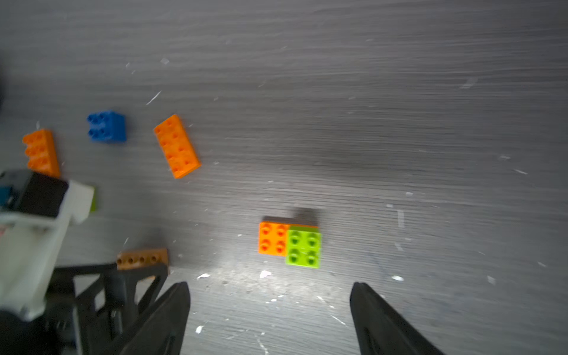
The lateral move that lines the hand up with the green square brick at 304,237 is 1.0in right.
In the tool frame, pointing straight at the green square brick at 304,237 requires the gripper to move down.
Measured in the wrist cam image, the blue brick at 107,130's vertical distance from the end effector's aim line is 1.2in up.
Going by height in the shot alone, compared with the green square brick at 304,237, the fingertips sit lower.
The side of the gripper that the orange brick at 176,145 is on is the left.
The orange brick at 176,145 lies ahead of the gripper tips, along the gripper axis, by 6.3in.
